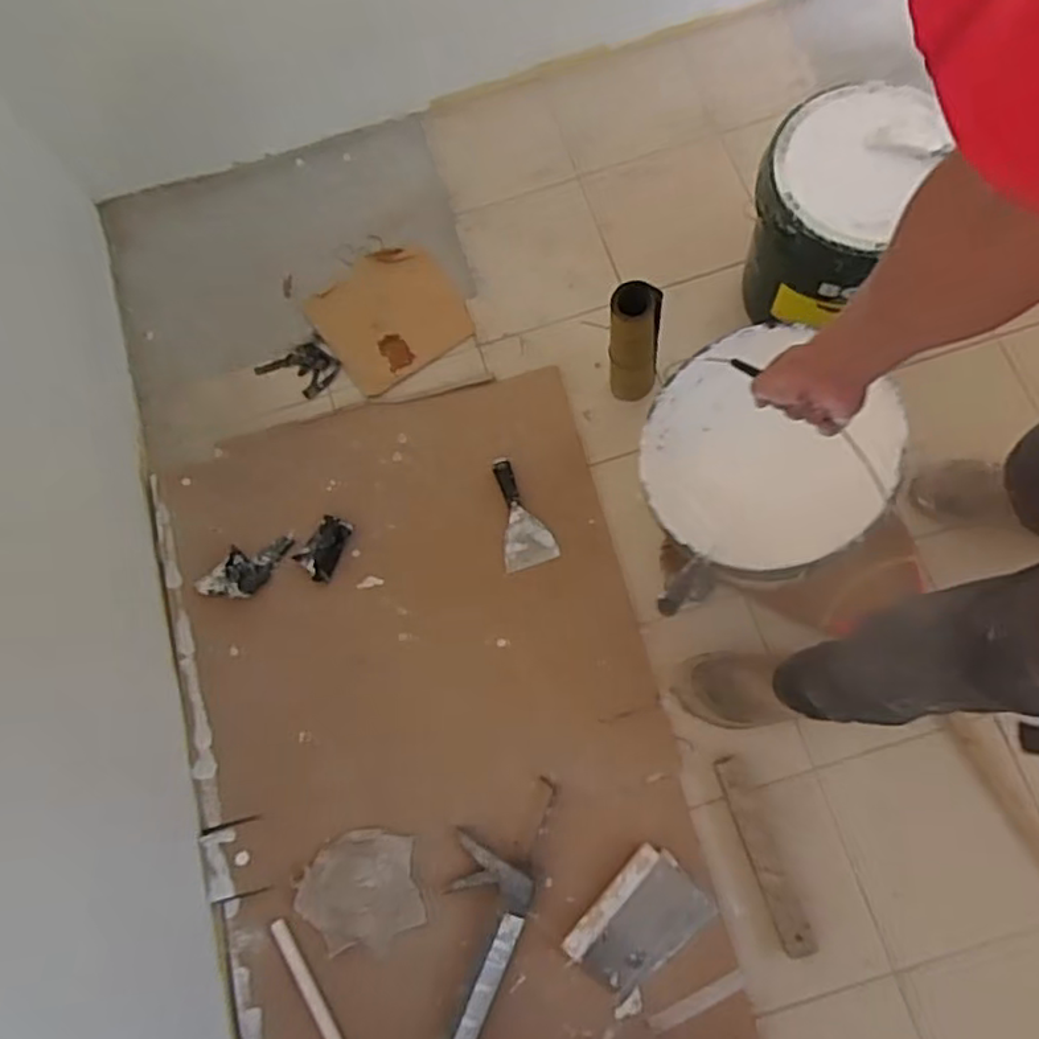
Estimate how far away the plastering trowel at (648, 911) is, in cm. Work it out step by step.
Edge pixels: (686, 871), (586, 972)
Real size across the view ≈ 22.0 cm
Apparent size = √((686 − 586)² + (972 − 871)²) = 142 px
Focal length ≈ 780 px
Distance = focal length × real size / apparent size = 780 × 22.0 / 142 = 120.8 cm
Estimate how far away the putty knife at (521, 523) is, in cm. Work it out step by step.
Edge pixels: (506, 458), (521, 571)
Real size across the view ≈ 20.8 cm
Apparent size = √((521 − 506)² + (571 − 458)²) = 114 px
Distance = focal length × real size / apparent size = 780 × 20.8 / 114 = 142.3 cm
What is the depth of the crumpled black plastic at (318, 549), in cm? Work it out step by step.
Edge pixels: (347, 521), (307, 573)
Real size across the view ≈ 12.0 cm
Apparent size = √((347 − 307)² + (573 − 521)²) = 66 px
Distance = focal length × real size / apparent size = 780 × 12.0 / 66 = 141.8 cm
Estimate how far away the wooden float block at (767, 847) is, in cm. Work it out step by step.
Edge pixels: (723, 756), (805, 957)
Real size across the view ≈ 34.2 cm
Apparent size = √((805 − 723)² + (957 − 756)²) = 217 px
Distance = focal length × real size / apparent size = 780 × 34.2 / 217 = 122.9 cm
